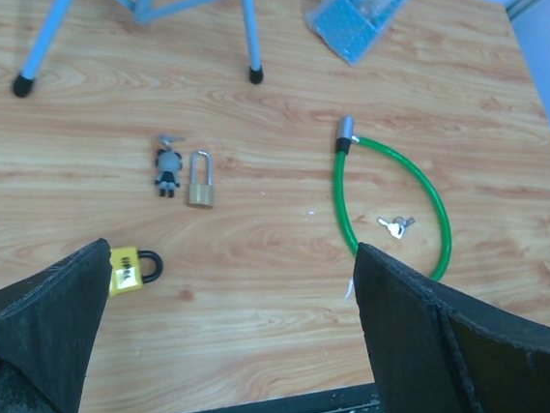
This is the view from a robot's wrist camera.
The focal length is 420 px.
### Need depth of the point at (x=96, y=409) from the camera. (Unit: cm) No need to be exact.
37 centimeters.

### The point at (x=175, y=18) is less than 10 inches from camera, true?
No.

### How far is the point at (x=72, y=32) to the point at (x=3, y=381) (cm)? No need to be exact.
52 centimeters.

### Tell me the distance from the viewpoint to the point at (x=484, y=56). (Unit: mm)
855 millimeters.

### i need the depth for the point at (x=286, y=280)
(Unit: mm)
501 millimeters.

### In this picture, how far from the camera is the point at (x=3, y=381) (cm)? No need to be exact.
8 centimeters.

